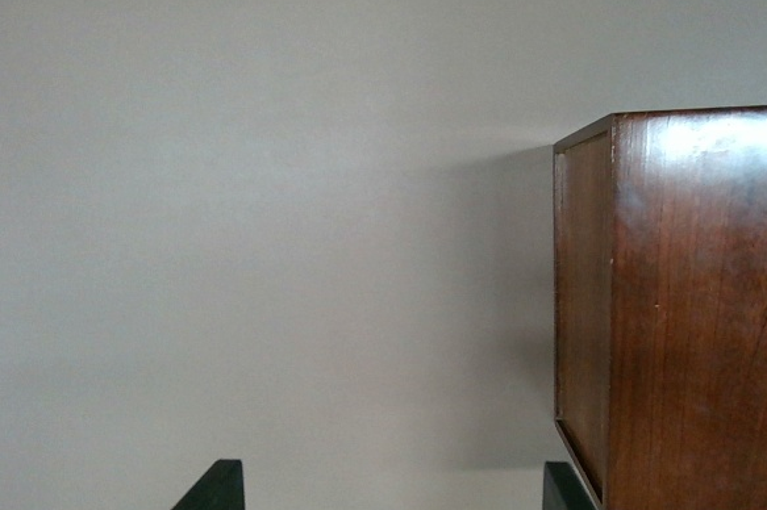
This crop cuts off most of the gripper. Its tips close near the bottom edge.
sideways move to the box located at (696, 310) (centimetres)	right: 22.7
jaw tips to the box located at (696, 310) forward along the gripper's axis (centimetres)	24.6
